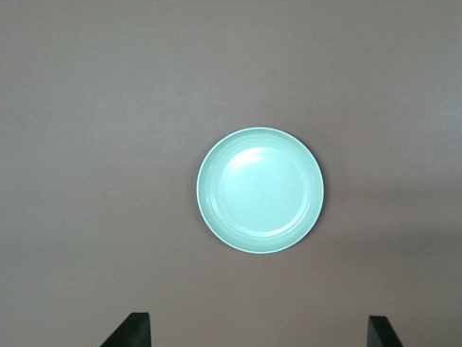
To fit around the green plate at pixel (259, 190), the fingers should spread 20.1 cm.
The green plate at pixel (259, 190) appears at a camera distance of 59.9 cm.
